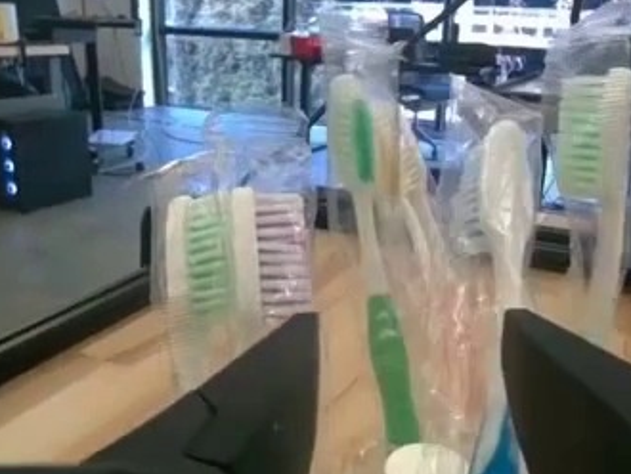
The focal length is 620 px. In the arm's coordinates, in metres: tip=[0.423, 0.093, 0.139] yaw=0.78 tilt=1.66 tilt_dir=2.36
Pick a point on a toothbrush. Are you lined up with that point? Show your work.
Toothbrush: pixel (360, 127)
Spot straight below the gripper: below the image
Error right in the image: about -0.012 m
Error up in the image: about 0.063 m
Image right, in the arm's axes = (cos(yaw), sin(yaw)) = (cos(0.78), sin(0.78)) = (0.711, 0.703)
Image up, in the arm's axes = (-sin(yaw), cos(yaw)) = (-0.703, 0.711)
Move = error right * image right + error up * image up = -0.012 * (0.711, 0.703) + 0.063 * (-0.703, 0.711) = (-0.053, 0.036) m
New position = tip + move = (0.423, 0.093) + (-0.053, 0.036) = (0.370, 0.129) m
Distance to move = sqrt((-0.053)^2 + 0.036^2) = 0.064 m
Lined up (within 0.02 m)? 0.064 >= 0.02, so no
